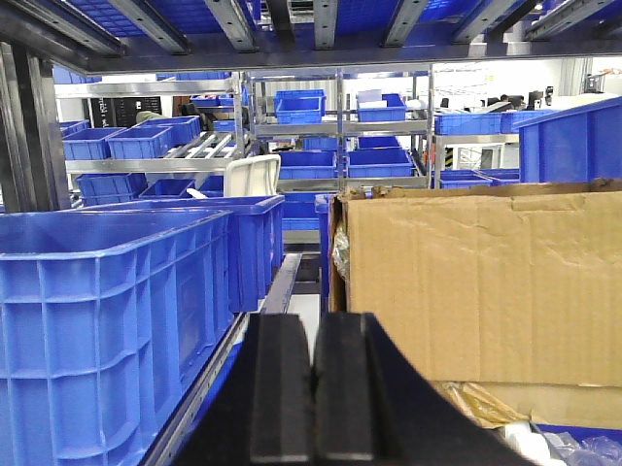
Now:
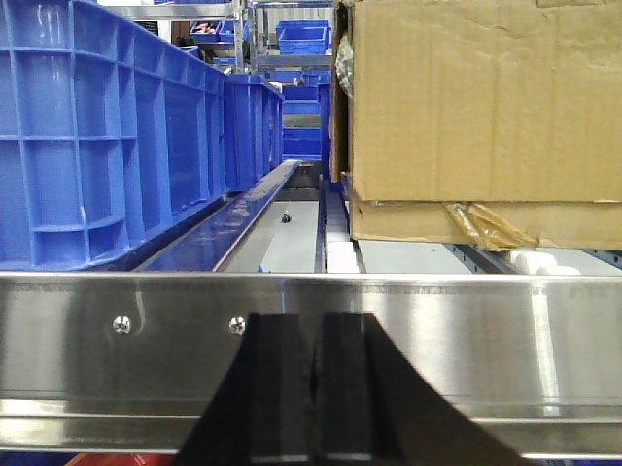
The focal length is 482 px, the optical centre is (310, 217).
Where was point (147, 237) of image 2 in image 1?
[159, 424]
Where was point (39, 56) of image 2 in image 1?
[67, 304]
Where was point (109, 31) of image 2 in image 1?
[129, 262]
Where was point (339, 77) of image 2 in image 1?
[336, 264]
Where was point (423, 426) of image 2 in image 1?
on the gripper
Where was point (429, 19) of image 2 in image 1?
[416, 218]
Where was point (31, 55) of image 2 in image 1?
[61, 304]
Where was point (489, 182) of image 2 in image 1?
[479, 363]
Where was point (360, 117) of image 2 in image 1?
[356, 302]
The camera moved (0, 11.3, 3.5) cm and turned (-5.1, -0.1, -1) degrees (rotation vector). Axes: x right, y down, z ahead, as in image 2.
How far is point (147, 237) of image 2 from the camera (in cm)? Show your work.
Match in image 1: (159, 424)
Lens distortion: small
Without the rotation = (159, 424) rotated by (5.1, 0.1, 1) degrees = (162, 372)
Parallax in y = 372 - 237 = 135 px
Pixels from centre = 372 - 217 = 155 px
Depth = (focal length × move down - pixels from centre × move ahead) / parallax = (482 × 11.3 - 155 × 3.5) / 135 = (5446.6 - 542.5) / 135 = 4904.1 / 135 = 36.3 cm
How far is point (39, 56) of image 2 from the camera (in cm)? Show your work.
Match in image 1: (67, 304)
Lens distortion: small
Without the rotation = (67, 304) rotated by (5.1, 0.1, 1) degrees = (70, 256)
Parallax in y = 256 - 56 = 200 px
Pixels from centre = 256 - 217 = 39 px
Depth = (focal length × move down - pixels from centre × move ahead) / parallax = (482 × 11.3 - 39 × 3.5) / 200 = (5446.6 - 136.5) / 200 = 5310.1 / 200 = 26.6 cm
